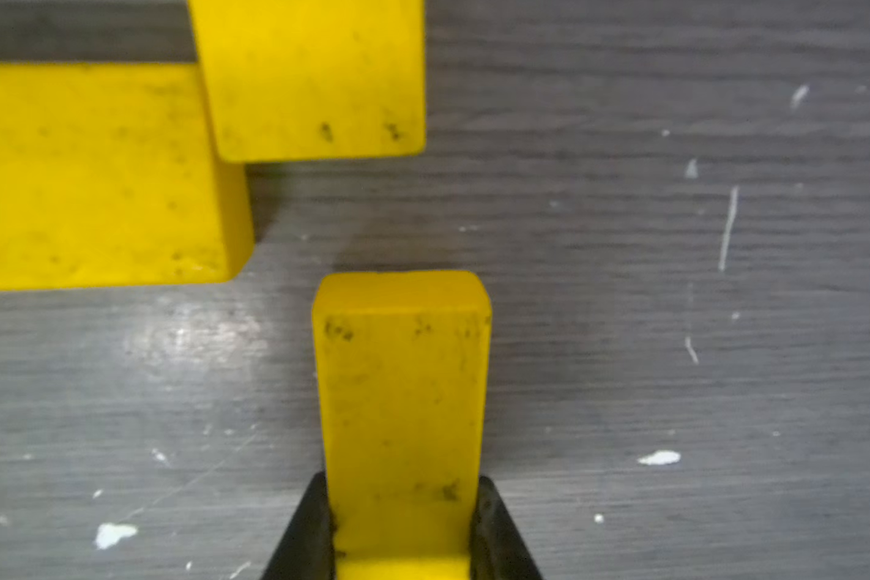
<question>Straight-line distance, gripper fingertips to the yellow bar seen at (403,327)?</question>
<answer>I'd put it at 0.050 m.</answer>
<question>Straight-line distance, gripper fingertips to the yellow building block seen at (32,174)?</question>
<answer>I'd put it at 0.090 m.</answer>
